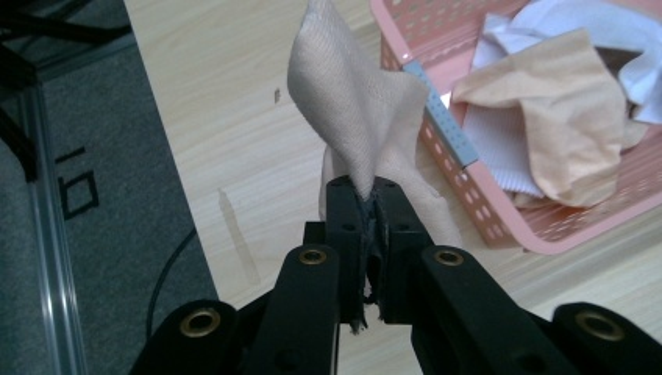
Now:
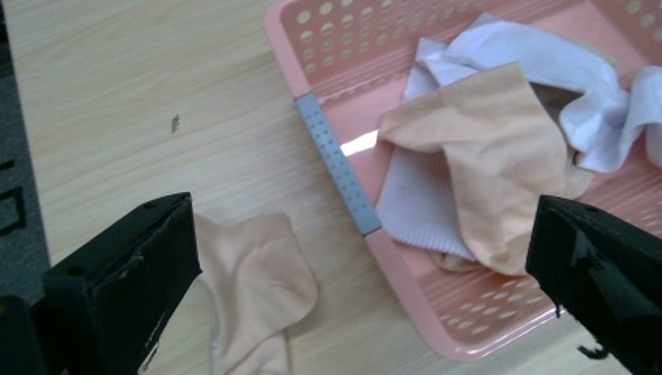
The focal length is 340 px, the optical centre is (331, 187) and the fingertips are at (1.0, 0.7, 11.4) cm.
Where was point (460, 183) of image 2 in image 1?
[533, 130]
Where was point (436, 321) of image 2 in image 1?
[527, 227]
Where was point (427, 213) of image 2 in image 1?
[499, 161]
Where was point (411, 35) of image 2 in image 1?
[478, 11]
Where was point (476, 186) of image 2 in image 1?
[548, 132]
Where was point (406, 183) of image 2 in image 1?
[479, 138]
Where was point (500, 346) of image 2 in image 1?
[576, 243]
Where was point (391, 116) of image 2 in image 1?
[464, 82]
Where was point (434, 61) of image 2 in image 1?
[501, 33]
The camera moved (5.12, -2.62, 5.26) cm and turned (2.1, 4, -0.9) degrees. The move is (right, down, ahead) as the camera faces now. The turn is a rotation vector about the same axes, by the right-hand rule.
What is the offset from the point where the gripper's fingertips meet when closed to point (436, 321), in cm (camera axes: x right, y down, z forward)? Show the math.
Same point in image 1: (527, 227)
Lens distortion: small
Without the rotation = (527, 227) rotated by (-2.1, -4, 0.9) degrees = (497, 241)
Parallax in y = 241 − 321 = -80 px
Pixels from centre = 241 − 187 = 54 px
Depth = (focal length × move down − pixels from centre × move ahead) ÷ parallax = (340 × (-2.62) − 54 × 5.26) ÷ (-80) = (-890.8 − 284.04) ÷ (-80) = -1174.84 ÷ (-80) = 14.7 cm
Right of the camera = (x − centre x) × depth ÷ focal length = (436 − 331) × 14.7 ÷ 340 = 4.5 cm
Down from the camera = (y − centre y) × depth ÷ focal length = (321 − 187) × 14.7 ÷ 340 = 5.8 cm
From the fingertips = (right, down, depth) − fingertips = (4.5, 5.8, 14.7) − (1.0, 0.7, 11.4) = (3.5, 5.1, 3.3) cm
Between the fingers? no
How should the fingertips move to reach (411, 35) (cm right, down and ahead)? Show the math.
Same point in image 1: (478, 11)
Lens distortion: small
Without the rotation = (478, 11) rotated by (-2.1, -4, 0.9) degrees = (451, 33)
Parallax in x = 451 − 411 = 40 px
Pixels from centre = 451 − 331 = 120 px
Depth = (focal length × move right − pixels from centre × move ahead) ÷ parallax = (340 × 5.12 − 120 × 5.26) ÷ 40 = (1740.8 − 631.2) ÷ 40 = 1109.6 ÷ 40 = 27.7 cm
Right of the camera ≈ 6.6 cm
Down from the camera ≈ -12.6 cm
From the fingertips = (right, down, depth) − fingertips = (6.6, -12.6, 27.7) − (1.0, 0.7, 11.4) = (5.6, -13.3, 16.3) cm
Between the fingers? no
